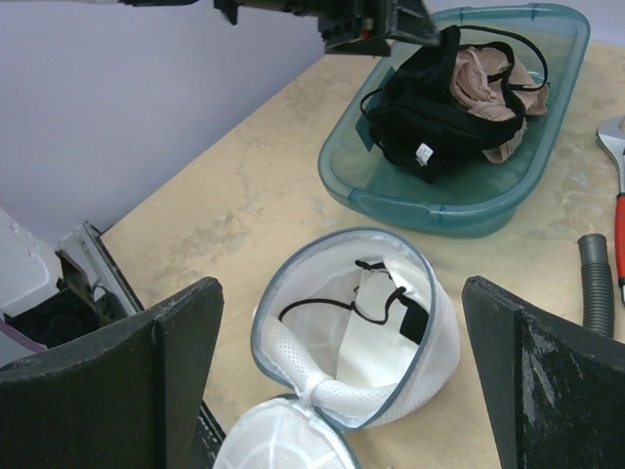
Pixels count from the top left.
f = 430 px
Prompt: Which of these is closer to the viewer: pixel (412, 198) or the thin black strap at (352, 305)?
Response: The thin black strap at (352, 305)

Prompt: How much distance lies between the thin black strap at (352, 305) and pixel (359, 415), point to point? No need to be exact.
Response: 131 mm

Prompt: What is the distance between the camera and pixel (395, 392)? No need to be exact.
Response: 290 mm

